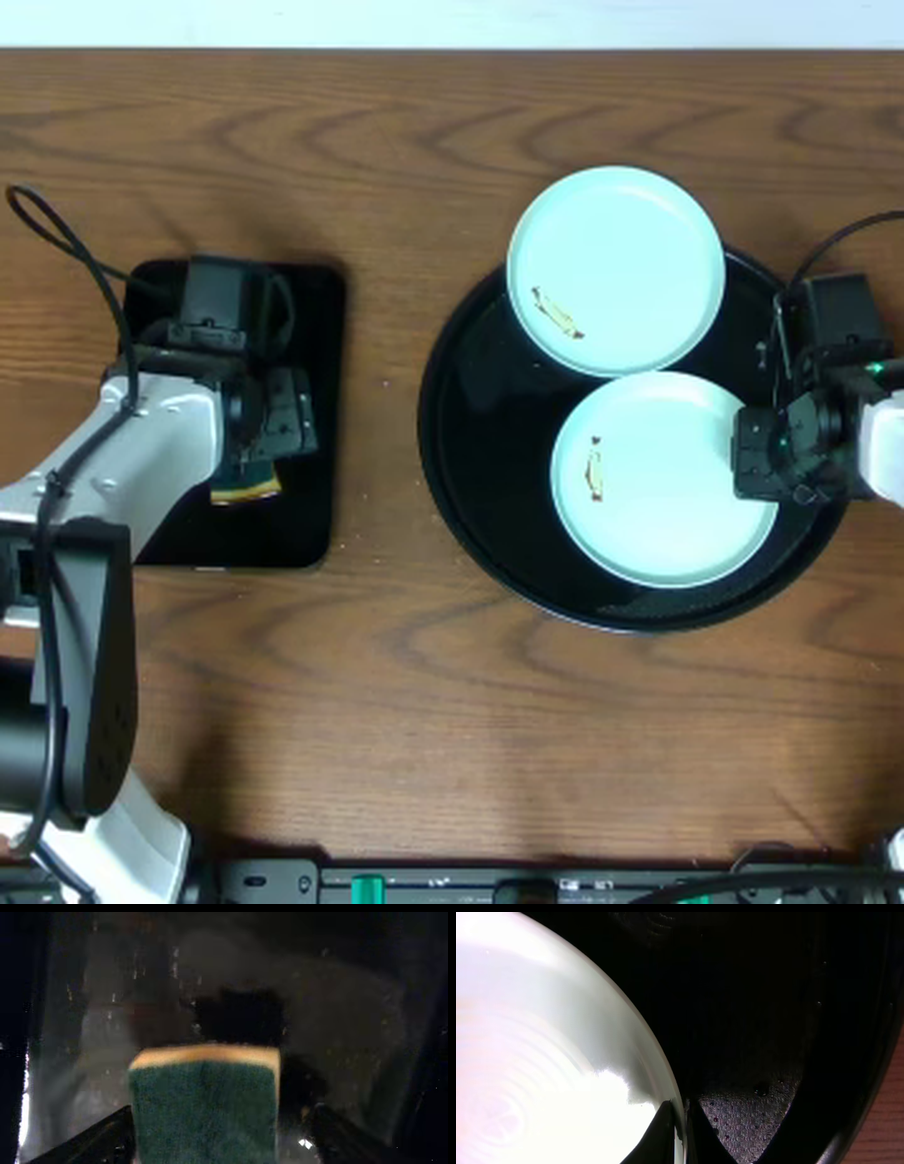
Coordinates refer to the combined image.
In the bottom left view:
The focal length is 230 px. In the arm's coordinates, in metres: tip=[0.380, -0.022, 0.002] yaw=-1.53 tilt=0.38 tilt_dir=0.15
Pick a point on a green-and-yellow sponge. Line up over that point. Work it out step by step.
Green-and-yellow sponge: at (203, 1101)
Where the gripper would land: (223, 1119)
Error right in the image ≈ -0.006 m
Error up in the image ≈ 0.013 m
Image right, in the arm's axes = (cos(yaw), sin(yaw)) = (cos(-1.53), sin(-1.53)) = (0.041, -0.999)
Image up, in the arm's axes = (-sin(yaw), cos(yaw)) = (0.999, 0.041)
Move = error right × image right + error up × image up = -0.006 × (0.041, -0.999) + 0.013 × (0.999, 0.041) = (0.013, 0.007) m
New position = tip + move = (0.380, -0.022) + (0.013, 0.007) = (0.393, -0.015) m
Distance to move = √(0.013² + 0.007²) = 0.015 m
Already lined up (within 0.02 m)? 0.015 < 0.02, so yes
